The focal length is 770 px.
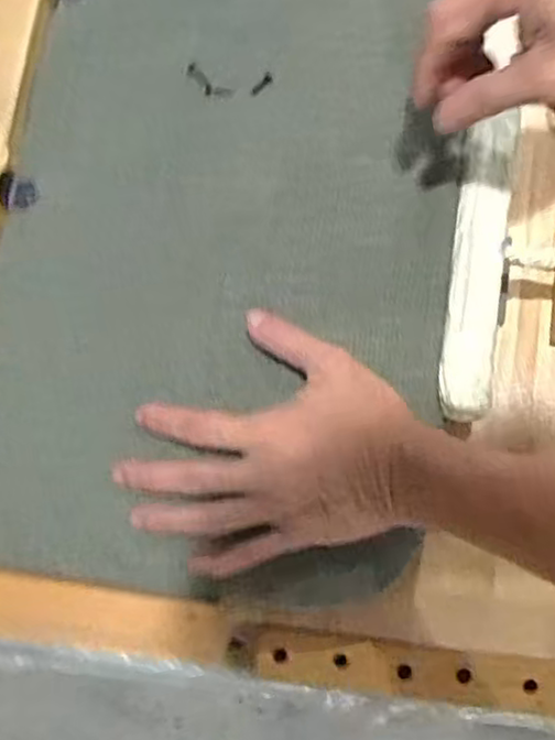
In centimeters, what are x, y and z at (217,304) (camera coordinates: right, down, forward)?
(-3.5, -4.0, 47.1)

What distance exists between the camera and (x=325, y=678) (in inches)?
18.50

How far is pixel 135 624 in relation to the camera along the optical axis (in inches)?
17.32

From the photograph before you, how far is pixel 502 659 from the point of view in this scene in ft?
1.559

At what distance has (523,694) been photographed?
46.1 centimetres

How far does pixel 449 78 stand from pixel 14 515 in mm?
346

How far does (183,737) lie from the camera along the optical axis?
118.9cm

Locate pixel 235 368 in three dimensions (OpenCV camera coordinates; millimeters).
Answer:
(-25, -1, 467)

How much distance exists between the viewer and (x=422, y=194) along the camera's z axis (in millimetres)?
466

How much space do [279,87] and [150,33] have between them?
9.1 centimetres

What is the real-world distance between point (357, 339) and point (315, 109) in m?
0.151

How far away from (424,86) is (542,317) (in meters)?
0.207

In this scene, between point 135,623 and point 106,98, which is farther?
point 106,98

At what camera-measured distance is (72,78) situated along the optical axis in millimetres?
492

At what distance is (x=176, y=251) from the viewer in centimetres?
47.7

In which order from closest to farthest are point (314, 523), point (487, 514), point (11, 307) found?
point (487, 514)
point (314, 523)
point (11, 307)

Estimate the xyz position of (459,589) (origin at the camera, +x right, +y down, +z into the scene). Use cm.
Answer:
(12.0, 14.4, 49.6)

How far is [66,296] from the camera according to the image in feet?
1.542

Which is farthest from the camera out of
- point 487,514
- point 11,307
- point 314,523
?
point 11,307

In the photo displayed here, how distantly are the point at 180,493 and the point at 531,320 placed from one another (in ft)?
0.878

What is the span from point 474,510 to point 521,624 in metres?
0.176

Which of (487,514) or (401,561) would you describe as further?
(401,561)

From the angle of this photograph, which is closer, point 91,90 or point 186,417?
point 186,417
